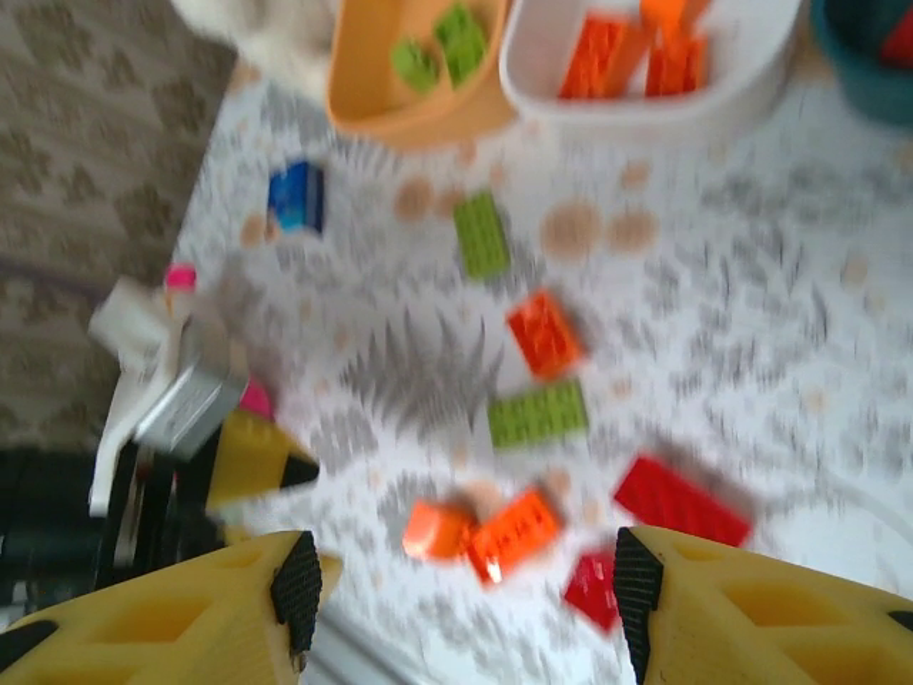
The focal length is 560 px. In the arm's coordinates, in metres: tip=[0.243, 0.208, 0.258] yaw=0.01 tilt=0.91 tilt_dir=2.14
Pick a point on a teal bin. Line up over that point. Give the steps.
Teal bin: pixel (876, 89)
Going straight down, the gripper lands at: (720, 520)
Gap right in the picture ≈ 0.095 m
Gap up in the picture ≈ 0.177 m
Picture right, in the arm's axes = (cos(yaw), sin(yaw)) = (cos(0.01), sin(0.01)) = (1.000, 0.010)
Picture up, in the arm's axes = (-sin(yaw), cos(yaw)) = (-0.010, 1.000)
Move = gap right · picture right + gap up · picture up = 0.095 · (1.000, 0.010) + 0.177 · (-0.010, 1.000) = (0.093, 0.178) m
Target = tip + move = (0.243, 0.208) + (0.093, 0.178) = (0.336, 0.386) m
Length of the move = √(0.093² + 0.178²) = 0.201 m
Lined up before moving (within 0.02 m)? 0.201 ≥ 0.02, so no
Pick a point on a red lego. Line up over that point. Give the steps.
Red lego: pixel (591, 595)
Going straight down, the gripper lands at: (720, 520)
Gap right in the picture ≈ -0.069 m
Gap up in the picture ≈ -0.037 m
Picture right, in the arm's axes = (cos(yaw), sin(yaw)) = (cos(0.01), sin(0.01)) = (1.000, 0.010)
Picture up, in the arm's axes = (-sin(yaw), cos(yaw)) = (-0.010, 1.000)
Move = gap right · picture right + gap up · picture up = -0.069 · (1.000, 0.010) + (-0.037) · (-0.010, 1.000) = (-0.069, -0.038) m
Target = tip + move = (0.243, 0.208) + (-0.069, -0.038) = (0.174, 0.170) m
Length of the move = √((-0.069)² + (-0.038)²) = 0.079 m
Lined up before moving (within 0.02 m)? 0.079 ≥ 0.02, so no
